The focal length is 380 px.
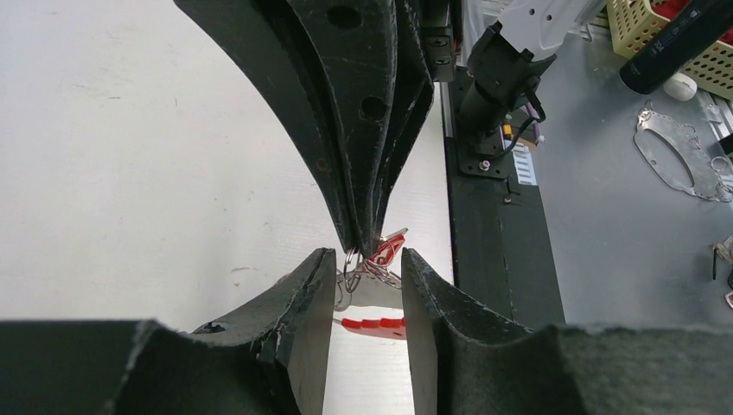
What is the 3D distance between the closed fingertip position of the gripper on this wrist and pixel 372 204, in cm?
2.1

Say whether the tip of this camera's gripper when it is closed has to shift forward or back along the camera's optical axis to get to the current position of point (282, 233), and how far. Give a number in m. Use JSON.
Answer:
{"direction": "forward", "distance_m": 0.265}

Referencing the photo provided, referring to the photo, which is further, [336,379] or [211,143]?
[211,143]

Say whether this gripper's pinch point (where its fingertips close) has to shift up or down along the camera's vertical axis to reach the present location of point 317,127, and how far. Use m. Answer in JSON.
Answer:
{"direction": "up", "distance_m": 0.046}

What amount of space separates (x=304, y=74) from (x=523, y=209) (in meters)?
0.443

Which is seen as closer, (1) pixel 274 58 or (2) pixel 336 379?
(1) pixel 274 58

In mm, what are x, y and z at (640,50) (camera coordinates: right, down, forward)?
(463, -274, 637)

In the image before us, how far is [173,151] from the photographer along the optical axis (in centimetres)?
43.1

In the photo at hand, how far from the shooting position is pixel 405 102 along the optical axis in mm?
150

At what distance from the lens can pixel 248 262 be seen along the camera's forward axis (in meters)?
0.393

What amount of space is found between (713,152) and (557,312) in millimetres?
462

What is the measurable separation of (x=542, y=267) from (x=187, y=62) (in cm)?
52.6

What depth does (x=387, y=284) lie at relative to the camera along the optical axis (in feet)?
0.609

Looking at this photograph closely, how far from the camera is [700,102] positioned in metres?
0.684

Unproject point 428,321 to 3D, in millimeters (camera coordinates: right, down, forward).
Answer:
(12, 23, 78)

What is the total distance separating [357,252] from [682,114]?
0.762m

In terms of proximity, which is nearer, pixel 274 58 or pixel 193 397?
pixel 193 397

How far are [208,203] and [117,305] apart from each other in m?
0.130

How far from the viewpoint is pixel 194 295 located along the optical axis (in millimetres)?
369

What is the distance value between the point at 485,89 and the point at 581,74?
11.42 inches

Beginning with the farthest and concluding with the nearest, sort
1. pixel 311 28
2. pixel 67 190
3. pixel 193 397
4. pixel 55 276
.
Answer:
1. pixel 67 190
2. pixel 55 276
3. pixel 311 28
4. pixel 193 397

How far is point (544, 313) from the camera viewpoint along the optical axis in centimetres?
43.5

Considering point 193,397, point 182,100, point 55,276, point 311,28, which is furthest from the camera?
point 182,100

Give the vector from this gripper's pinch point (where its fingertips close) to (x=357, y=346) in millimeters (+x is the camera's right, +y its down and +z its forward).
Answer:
(-13, 118, 228)

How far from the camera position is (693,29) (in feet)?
1.844

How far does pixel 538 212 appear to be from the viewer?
496 mm

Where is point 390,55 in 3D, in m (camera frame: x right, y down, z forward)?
(0.005, -0.040, 0.098)
